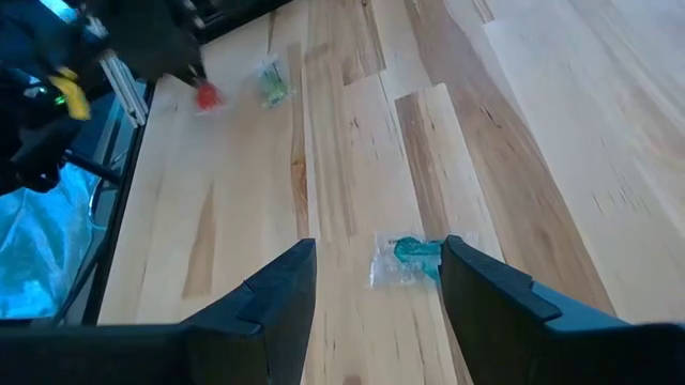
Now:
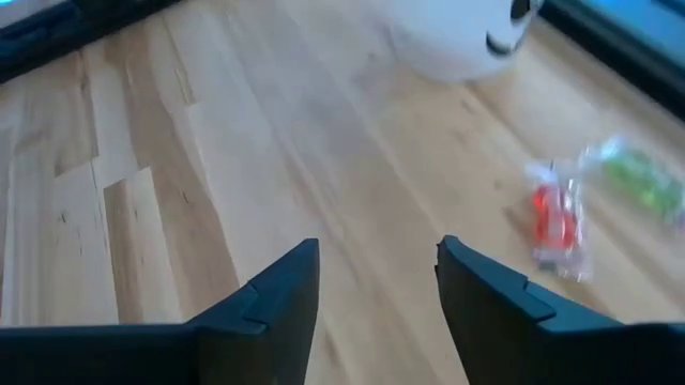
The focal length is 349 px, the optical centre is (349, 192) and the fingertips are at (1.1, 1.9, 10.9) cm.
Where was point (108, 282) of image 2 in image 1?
[408, 189]
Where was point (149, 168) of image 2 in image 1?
[444, 84]
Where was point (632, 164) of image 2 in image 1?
out of view
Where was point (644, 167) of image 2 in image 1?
out of view
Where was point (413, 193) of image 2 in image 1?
out of view
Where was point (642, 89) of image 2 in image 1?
out of view
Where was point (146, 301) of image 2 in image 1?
[451, 211]
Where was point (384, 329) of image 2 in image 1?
out of view
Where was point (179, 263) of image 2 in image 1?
[488, 181]
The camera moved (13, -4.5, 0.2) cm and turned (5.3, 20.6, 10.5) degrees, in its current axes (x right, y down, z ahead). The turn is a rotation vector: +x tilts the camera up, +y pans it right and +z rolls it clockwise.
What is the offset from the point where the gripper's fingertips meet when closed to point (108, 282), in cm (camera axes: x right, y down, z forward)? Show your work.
Same point in image 1: (408, 189)
Lens distortion: small
Without the rotation = (408, 189) rotated by (-5.3, -20.6, -10.5) degrees = (283, 222)
Shift in x = 283 − 108 = 175 px
Pixels from centre = 283 − 349 = -66 px
Depth = (focal length × move right − pixels from centre × move ahead) ÷ shift = (349 × 13 − (-66) × 0.2) ÷ 175 = (4537 − (-13.2)) ÷ 175 = 4550.2 ÷ 175 = 26.0 cm
Right of the camera ≈ -18.2 cm
Down from the camera ≈ 6.8 cm
From the fingertips = (right, down, depth) − fingertips = (-18.2, 6.8, 26.0) − (1.1, 1.9, 10.9) = (-19.3, 4.9, 15.1) cm
Between the fingers? no
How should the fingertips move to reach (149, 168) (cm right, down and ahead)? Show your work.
Same point in image 1: (444, 84)
Lens distortion: small
Without the rotation = (444, 84) rotated by (-5.3, -20.6, -10.5) degrees = (299, 117)
Shift in x = 299 − 149 = 150 px
Pixels from centre = 299 − 349 = -50 px
Depth = (focal length × move right − pixels from centre × move ahead) ÷ shift = (349 × 13 − (-50) × 0.2) ÷ 150 = (4537 − (-10)) ÷ 150 = 4547 ÷ 150 = 30.3 cm
Right of the camera ≈ -17.6 cm
Down from the camera ≈ -2.1 cm
From the fingertips = (right, down, depth) − fingertips = (-17.6, -2.1, 30.3) − (1.1, 1.9, 10.9) = (-18.7, -4.0, 19.4) cm
Between the fingers? no
